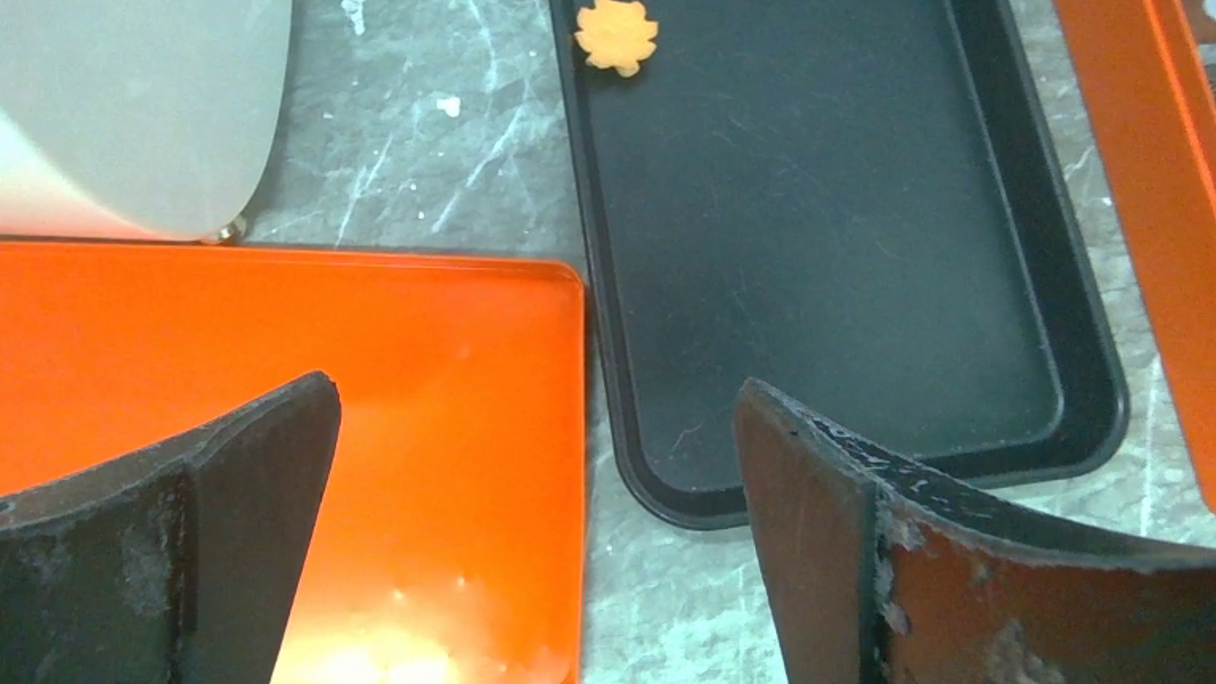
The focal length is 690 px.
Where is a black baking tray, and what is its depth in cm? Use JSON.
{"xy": [837, 241], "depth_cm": 35.2}
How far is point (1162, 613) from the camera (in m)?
0.047
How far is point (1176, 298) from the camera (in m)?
0.331
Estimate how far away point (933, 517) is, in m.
0.074
